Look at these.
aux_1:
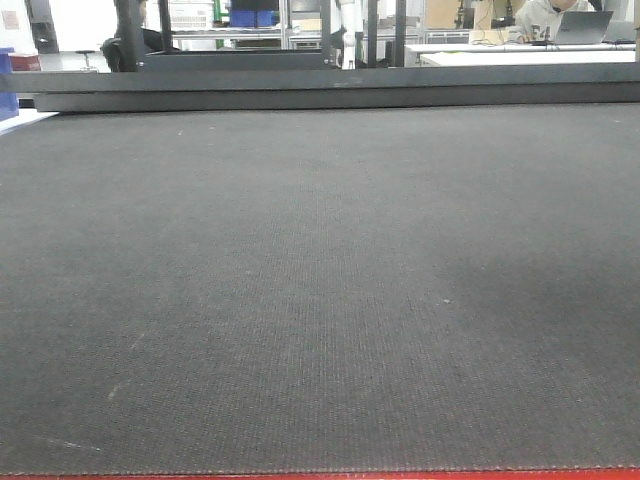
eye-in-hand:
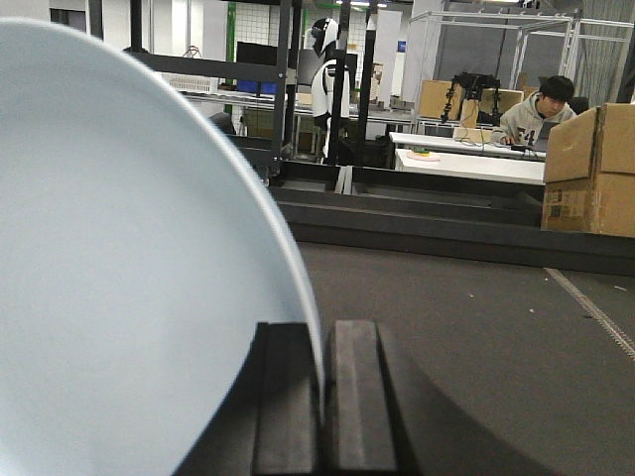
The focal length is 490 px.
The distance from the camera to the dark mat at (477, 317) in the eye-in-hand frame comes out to 80.5 cm.
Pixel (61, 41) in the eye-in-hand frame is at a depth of 12.0 cm.
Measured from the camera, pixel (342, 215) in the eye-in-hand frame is 108.0 cm away.
